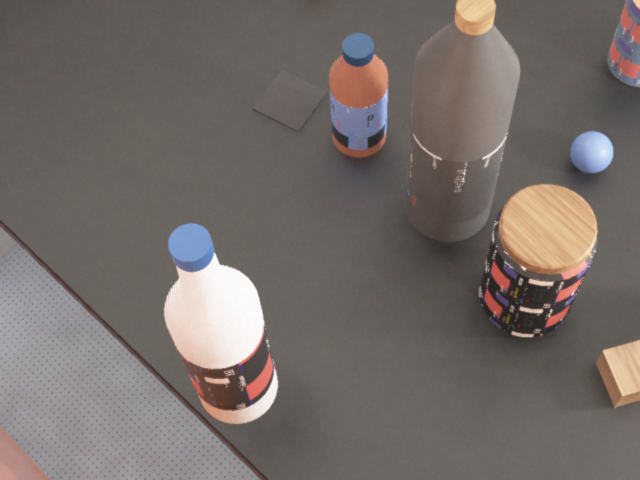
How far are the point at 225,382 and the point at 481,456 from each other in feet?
0.83

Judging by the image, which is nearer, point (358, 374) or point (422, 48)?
point (422, 48)

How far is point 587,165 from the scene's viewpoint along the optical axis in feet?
3.43

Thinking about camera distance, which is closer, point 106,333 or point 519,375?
point 519,375

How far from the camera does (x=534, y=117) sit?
1108mm

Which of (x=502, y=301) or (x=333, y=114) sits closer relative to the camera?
(x=502, y=301)

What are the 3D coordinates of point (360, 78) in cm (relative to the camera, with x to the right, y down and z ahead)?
(3.9, -15.5, 98.7)

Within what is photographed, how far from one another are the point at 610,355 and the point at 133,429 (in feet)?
3.52

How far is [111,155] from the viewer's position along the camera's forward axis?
1108mm

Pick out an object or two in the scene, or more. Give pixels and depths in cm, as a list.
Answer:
- bottle (358,98): 99.9 cm

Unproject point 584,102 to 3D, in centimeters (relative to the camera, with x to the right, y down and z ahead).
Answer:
(28.7, -14.9, 111.4)

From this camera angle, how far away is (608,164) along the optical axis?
3.458ft

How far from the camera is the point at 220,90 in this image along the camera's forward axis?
1.14m

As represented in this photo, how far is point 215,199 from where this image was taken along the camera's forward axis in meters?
1.08

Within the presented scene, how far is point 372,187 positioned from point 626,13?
314 mm

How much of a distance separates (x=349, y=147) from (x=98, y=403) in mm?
949

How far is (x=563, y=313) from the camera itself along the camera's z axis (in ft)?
3.15

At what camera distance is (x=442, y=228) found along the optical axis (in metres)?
1.02
